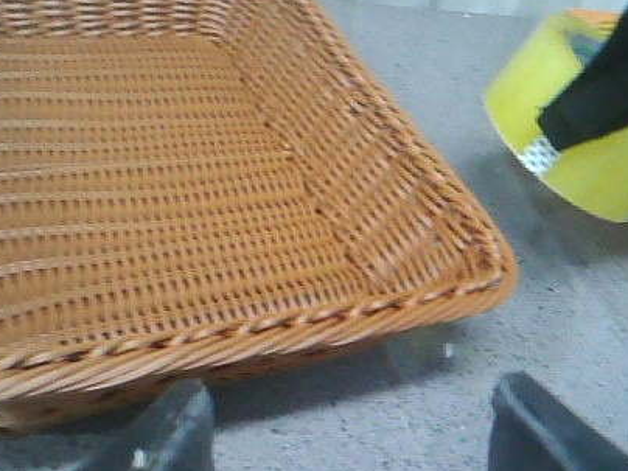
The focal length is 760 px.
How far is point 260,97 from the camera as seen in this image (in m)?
0.477

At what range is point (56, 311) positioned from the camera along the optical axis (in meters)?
0.317

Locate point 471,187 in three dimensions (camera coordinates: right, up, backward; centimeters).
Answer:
(9.9, 3.0, -47.8)

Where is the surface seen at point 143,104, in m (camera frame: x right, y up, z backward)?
(-0.097, 0.074, -0.445)

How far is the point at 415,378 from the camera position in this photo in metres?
0.346

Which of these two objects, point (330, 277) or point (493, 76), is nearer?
point (330, 277)

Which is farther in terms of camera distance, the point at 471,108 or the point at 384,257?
the point at 471,108

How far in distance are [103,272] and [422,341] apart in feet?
0.491

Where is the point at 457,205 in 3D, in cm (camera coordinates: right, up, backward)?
(6.5, 1.3, -34.6)

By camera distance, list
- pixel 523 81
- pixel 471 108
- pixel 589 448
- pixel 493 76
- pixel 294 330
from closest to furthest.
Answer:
pixel 589 448, pixel 294 330, pixel 523 81, pixel 471 108, pixel 493 76

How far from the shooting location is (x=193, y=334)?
0.819 ft

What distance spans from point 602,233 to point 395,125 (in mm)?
171

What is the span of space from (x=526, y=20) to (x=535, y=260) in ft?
1.203

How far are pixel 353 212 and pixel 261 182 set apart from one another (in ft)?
0.183

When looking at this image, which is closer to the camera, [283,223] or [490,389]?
[490,389]

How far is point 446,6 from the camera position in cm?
70.7

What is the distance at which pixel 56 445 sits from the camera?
28.4 cm

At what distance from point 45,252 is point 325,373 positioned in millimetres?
132

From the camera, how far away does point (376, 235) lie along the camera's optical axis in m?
0.376

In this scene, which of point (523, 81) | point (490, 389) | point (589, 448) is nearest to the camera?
point (589, 448)

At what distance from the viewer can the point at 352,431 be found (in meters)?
0.316

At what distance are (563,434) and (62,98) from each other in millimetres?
393

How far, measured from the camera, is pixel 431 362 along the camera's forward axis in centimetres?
35.5
